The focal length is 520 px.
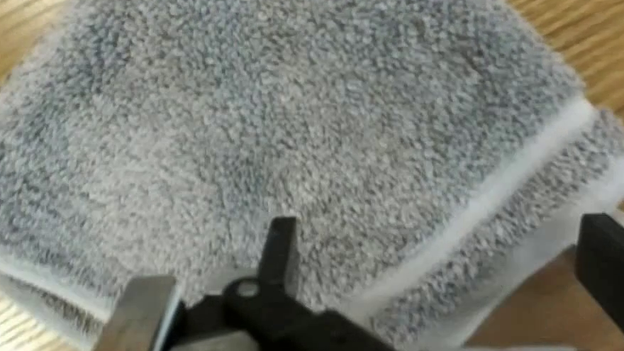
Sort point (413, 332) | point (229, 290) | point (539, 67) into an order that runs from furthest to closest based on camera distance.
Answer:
point (413, 332)
point (539, 67)
point (229, 290)

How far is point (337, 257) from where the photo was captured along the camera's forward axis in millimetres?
176

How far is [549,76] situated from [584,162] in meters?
0.030

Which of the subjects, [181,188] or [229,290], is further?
[181,188]

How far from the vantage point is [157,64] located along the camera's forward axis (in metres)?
0.171

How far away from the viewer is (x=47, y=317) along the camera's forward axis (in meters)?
0.193

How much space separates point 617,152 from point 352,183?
87mm

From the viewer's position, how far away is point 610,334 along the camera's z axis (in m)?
0.197

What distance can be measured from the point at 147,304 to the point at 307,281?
0.077 m

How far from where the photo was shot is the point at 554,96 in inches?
6.28

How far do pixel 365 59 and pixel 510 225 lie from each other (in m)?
0.073

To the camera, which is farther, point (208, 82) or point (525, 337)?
point (525, 337)

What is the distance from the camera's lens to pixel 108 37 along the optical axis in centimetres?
16.8

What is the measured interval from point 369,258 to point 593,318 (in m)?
0.096

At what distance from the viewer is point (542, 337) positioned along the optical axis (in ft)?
0.650

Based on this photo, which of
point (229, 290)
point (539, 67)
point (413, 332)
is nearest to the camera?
point (229, 290)

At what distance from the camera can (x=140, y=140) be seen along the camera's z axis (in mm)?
178

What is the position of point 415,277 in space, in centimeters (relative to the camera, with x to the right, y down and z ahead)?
(3.5, 3.5, 17.5)

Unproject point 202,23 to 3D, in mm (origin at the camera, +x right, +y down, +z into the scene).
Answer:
(-34, -48, 167)

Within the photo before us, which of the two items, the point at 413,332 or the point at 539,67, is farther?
the point at 413,332

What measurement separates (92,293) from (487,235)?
5.40 inches

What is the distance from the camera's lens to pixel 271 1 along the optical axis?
16.4 cm

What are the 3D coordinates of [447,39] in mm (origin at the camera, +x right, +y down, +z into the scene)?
(43, -43, 161)
